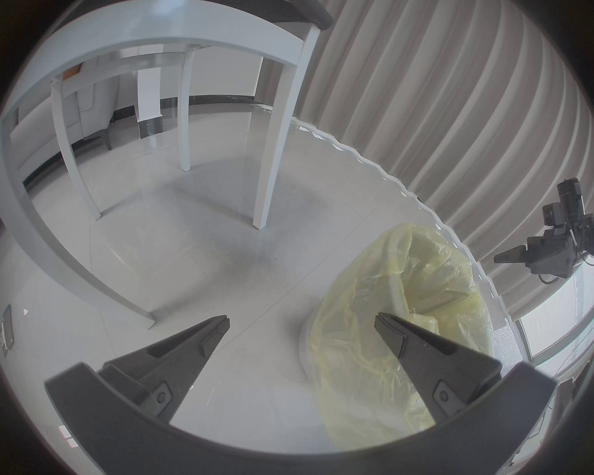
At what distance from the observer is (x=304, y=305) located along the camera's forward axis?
32.7cm

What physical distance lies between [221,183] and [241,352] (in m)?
0.483

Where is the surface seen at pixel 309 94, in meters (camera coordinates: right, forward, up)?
(0.104, 1.098, 1.240)

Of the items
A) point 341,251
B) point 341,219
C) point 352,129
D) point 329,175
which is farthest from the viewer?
point 352,129

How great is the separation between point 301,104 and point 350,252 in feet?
4.921

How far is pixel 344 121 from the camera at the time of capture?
3.556ft

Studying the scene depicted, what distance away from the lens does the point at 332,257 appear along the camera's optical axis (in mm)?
434

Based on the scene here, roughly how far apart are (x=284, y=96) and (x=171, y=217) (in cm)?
38.5

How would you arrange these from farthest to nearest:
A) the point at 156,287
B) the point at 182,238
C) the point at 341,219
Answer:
the point at 341,219 > the point at 182,238 > the point at 156,287

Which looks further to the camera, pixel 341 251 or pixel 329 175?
pixel 329 175

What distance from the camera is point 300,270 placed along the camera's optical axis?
37.9cm

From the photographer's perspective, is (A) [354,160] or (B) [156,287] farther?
(A) [354,160]

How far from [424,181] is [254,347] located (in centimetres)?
134.3

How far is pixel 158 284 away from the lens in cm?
25.1

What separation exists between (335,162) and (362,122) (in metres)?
0.521

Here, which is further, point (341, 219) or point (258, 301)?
point (341, 219)

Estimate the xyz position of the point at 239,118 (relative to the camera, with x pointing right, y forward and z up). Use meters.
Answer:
(-0.447, 1.021, 0.922)

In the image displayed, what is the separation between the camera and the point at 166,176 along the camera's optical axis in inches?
17.02

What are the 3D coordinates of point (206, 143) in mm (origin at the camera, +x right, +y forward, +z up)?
(-437, 635, 450)

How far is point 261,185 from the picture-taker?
323 mm

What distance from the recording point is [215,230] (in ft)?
1.221

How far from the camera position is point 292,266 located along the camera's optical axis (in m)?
0.379

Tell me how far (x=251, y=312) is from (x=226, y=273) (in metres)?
0.097
